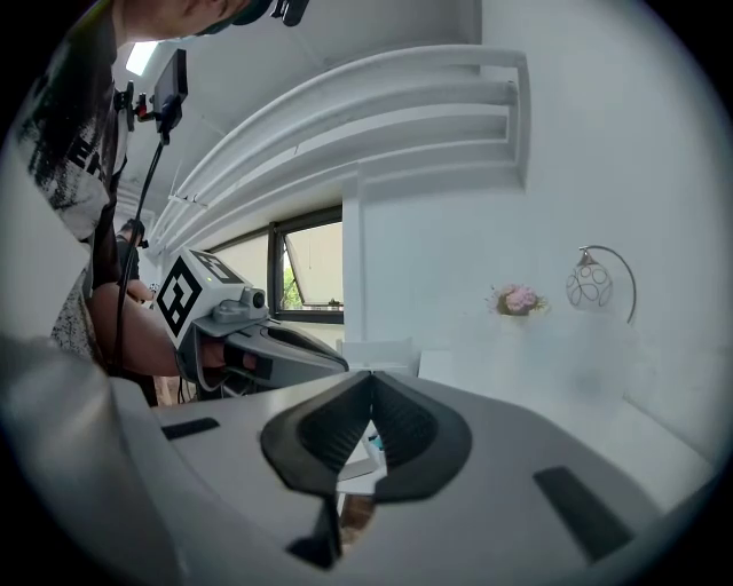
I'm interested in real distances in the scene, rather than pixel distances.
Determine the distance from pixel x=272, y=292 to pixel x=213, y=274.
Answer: 60.6 in
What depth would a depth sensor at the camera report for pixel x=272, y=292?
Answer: 58.3 in
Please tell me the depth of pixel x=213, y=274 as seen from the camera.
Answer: 5.4 in
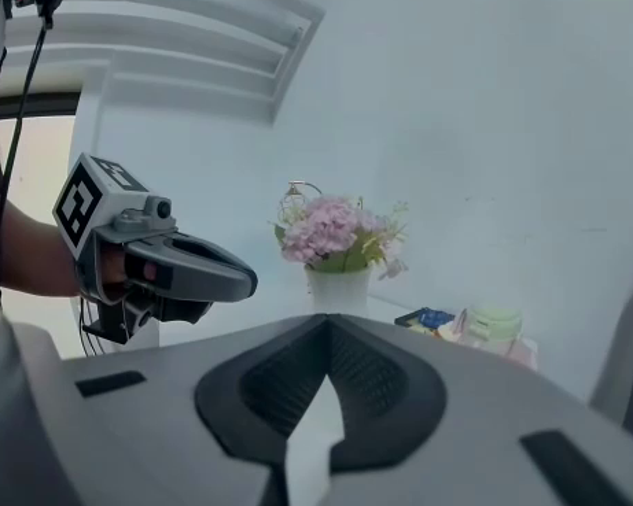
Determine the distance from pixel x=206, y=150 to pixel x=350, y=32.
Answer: 33.8 in
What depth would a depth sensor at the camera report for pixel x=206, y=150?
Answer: 35.6 in
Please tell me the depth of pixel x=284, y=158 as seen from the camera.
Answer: 38.9 in
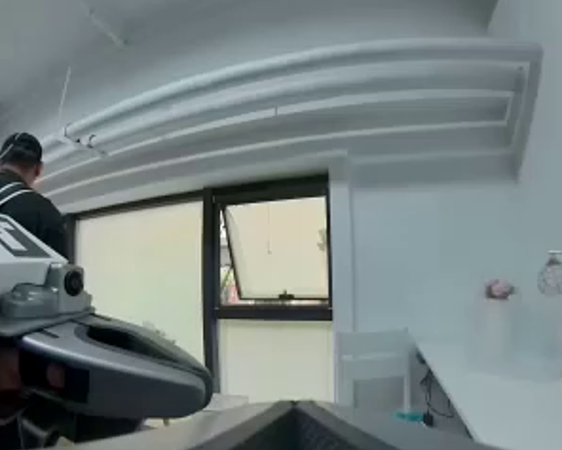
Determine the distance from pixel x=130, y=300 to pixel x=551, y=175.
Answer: 113.3 in
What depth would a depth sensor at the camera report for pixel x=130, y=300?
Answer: 87.5 in
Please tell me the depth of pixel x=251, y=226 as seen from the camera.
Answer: 78.5 in
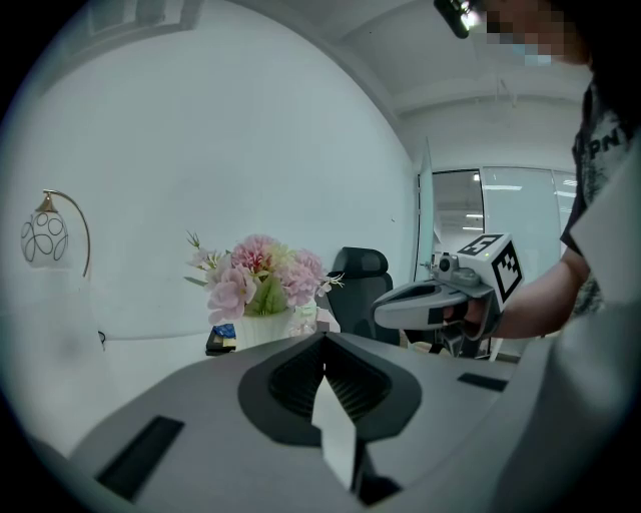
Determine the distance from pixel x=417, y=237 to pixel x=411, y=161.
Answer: 43.9 in
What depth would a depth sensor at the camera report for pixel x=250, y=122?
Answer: 16.6 in
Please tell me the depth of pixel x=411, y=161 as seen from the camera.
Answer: 69.9 in
